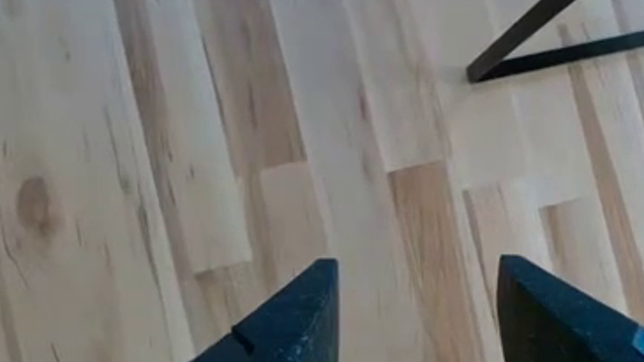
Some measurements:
**is the camera less than 700 mm away from point <415, 129>
Write 1 for yes and 0 for no.**
1

**is the camera less than 800 mm away from point <385, 78>
Write 1 for yes and 0 for no.**
1

**is the camera less than 140 mm away from point <551, 128>
Write 1 for yes and 0 for no.**
0

**is the camera less than 630 mm away from point <433, 25>
Write 1 for yes and 0 for no.**
1

**is the camera less than 200 mm away from point <219, 191>
Write 1 for yes and 0 for no.**
0

**is the camera less than 600 mm away from point <7, 71>
Write 1 for yes and 0 for no.**
1

**What's the depth of point <239, 295> in this frame? Report lengths in mm.**
~335 mm

**Tell me the distance between point <219, 191> and point <433, 25>. Report lengths in mm.**
~167 mm

